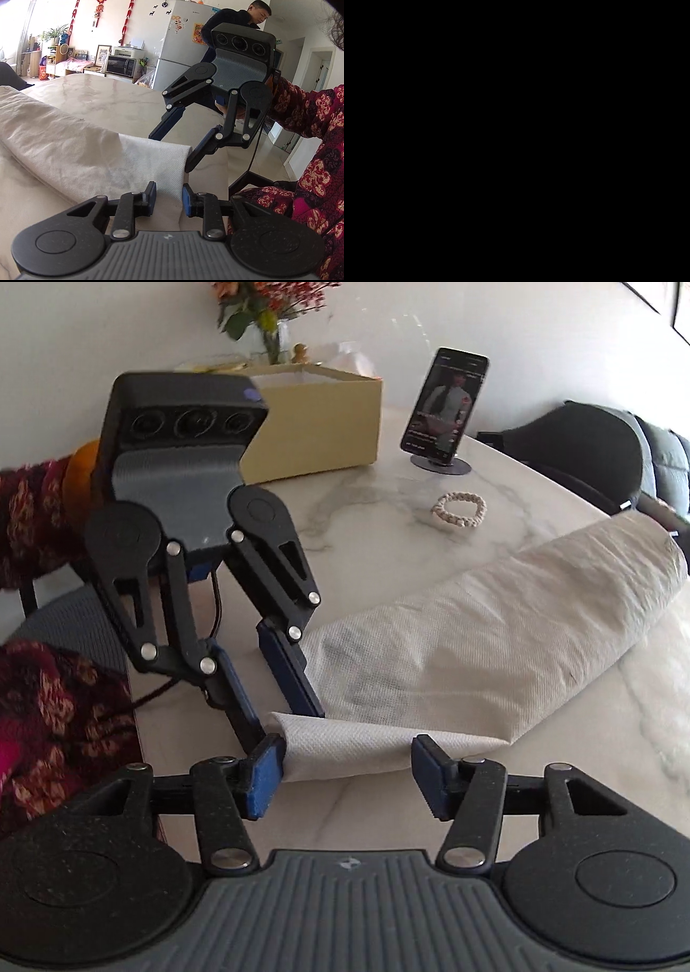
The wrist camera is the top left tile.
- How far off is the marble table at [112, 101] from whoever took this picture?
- roughly 0.331 m
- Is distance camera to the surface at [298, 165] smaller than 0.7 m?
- no
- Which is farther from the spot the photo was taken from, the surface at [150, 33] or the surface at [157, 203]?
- the surface at [150, 33]
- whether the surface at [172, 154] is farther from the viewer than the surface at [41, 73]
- no
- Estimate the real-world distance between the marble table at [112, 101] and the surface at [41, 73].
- roughly 3.838 m
